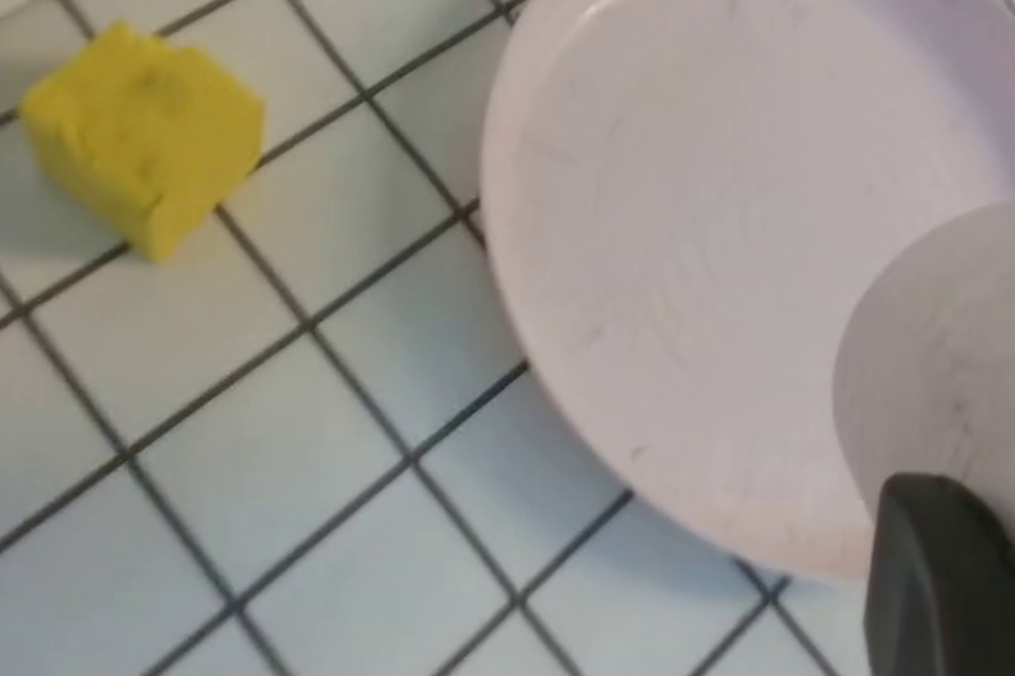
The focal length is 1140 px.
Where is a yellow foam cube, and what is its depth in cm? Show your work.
Location: (142, 136)
Opposite edges: (67, 63), (226, 196)
Size in pixels = √((226 − 67)² + (196 − 63)²) = 207 px
Real size ≈ 4.6 cm
Distance from the camera = focal length × real size ÷ size in pixels = 1140 × 4.6 ÷ 207 = 25.3 cm
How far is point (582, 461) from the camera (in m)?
0.284
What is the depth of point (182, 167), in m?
0.254
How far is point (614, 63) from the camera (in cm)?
32.1
